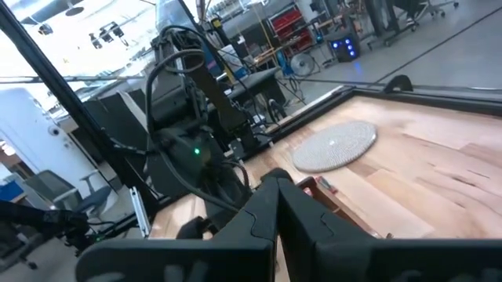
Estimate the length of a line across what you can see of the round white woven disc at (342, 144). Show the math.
Actual span ≈ 19.1 cm
Endpoints: (292, 161), (376, 133)
Span in pixels = sqrt((376 - 292)^2 + (161 - 133)^2) = 89 px
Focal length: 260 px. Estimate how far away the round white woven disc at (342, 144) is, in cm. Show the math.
Depth = focal length * actual span / span in pixels = 260 * 19.1 / 89 = 55.8 cm
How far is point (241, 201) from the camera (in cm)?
30.3
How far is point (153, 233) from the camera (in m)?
0.67
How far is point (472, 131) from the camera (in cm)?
40.3
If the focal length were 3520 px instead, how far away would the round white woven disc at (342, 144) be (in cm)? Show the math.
Depth = focal length * actual span / span in pixels = 3520 * 19.1 / 89 = 755.4 cm
